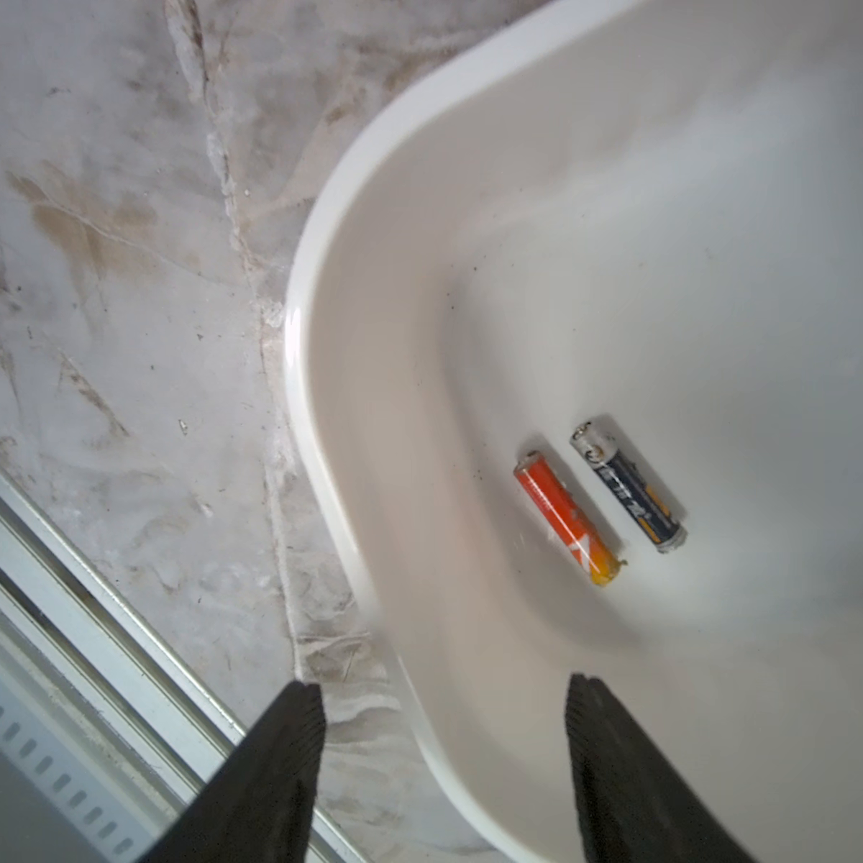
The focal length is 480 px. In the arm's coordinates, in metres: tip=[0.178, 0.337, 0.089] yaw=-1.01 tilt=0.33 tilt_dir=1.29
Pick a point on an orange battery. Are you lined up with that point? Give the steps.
Orange battery: pixel (574, 528)
Where the gripper would land: (495, 550)
Gap right in the picture ~ 0.025 m
Gap up in the picture ~ 0.009 m
Picture right, in the arm's axes = (cos(yaw), sin(yaw)) = (cos(-1.01), sin(-1.01)) = (0.532, -0.847)
Picture up, in the arm's axes = (-sin(yaw), cos(yaw)) = (0.847, 0.532)
Move = gap right * picture right + gap up * picture up = 0.025 * (0.532, -0.847) + 0.009 * (0.847, 0.532) = (0.021, -0.016) m
New position = tip + move = (0.178, 0.337) + (0.021, -0.016) = (0.199, 0.321) m
Length of the move = sqrt(0.021**2 + (-0.016)**2) = 0.026 m
Lined up (within 0.02 m)? 0.026 >= 0.02, so no
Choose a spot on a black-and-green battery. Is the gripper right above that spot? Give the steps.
Black-and-green battery: pixel (593, 441)
Where the gripper would land: (495, 550)
Gap right in the picture ~ 0.029 m
Gap up in the picture ~ 0.035 m
Picture right, in the arm's axes = (cos(yaw), sin(yaw)) = (cos(-1.01), sin(-1.01)) = (0.532, -0.847)
Picture up, in the arm's axes = (-sin(yaw), cos(yaw)) = (0.847, 0.532)
Move = gap right * picture right + gap up * picture up = 0.029 * (0.532, -0.847) + 0.035 * (0.847, 0.532) = (0.045, -0.006) m
New position = tip + move = (0.178, 0.337) + (0.045, -0.006) = (0.223, 0.331) m
Length of the move = sqrt(0.045**2 + (-0.006)**2) = 0.045 m
Lined up (within 0.02 m)? 0.045 >= 0.02, so no
